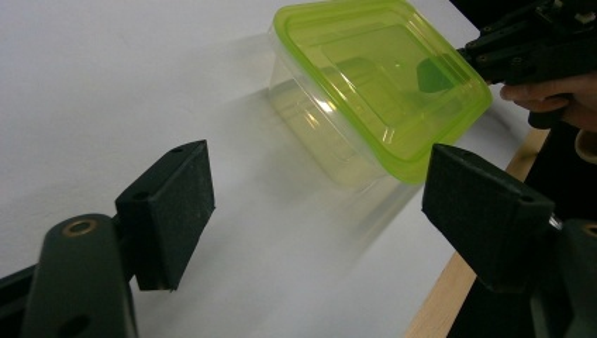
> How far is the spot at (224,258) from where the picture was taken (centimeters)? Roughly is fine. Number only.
13
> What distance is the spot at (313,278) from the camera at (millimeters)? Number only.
148
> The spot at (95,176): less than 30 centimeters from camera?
Yes.
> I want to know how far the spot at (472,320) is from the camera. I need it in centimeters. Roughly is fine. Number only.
20
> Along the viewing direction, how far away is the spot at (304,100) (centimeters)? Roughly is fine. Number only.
19
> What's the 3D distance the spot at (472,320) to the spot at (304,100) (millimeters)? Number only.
184
